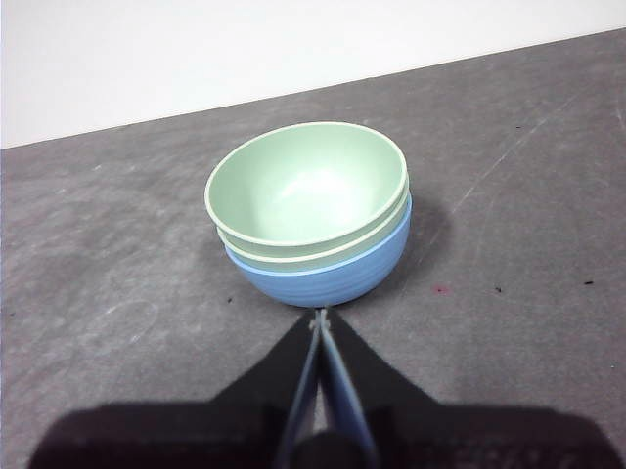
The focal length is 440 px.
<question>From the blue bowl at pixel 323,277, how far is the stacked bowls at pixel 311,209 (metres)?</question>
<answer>0.128 metres</answer>
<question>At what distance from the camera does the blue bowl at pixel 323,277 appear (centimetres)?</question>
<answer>26.5 centimetres</answer>
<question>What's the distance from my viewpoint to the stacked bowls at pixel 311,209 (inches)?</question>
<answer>15.1 inches</answer>
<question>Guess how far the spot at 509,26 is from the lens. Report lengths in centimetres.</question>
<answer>65.1 centimetres</answer>
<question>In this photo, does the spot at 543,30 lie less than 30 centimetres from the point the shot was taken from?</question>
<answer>no</answer>
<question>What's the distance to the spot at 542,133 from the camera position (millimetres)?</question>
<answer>451 millimetres</answer>
